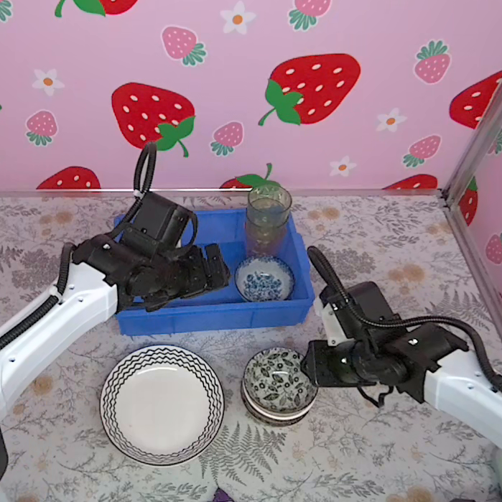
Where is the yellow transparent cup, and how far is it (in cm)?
(267, 230), 100.9 cm
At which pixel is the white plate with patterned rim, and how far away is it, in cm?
(160, 404), 89.0 cm
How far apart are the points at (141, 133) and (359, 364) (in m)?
0.699
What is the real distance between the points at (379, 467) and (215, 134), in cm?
71.9
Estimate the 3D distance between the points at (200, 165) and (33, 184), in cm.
40.3
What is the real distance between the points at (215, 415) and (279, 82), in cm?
66.1
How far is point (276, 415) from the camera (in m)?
0.811
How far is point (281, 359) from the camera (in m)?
0.877
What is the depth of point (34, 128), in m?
1.144
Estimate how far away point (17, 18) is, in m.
0.956
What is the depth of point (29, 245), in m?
1.152
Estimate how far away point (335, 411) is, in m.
0.910
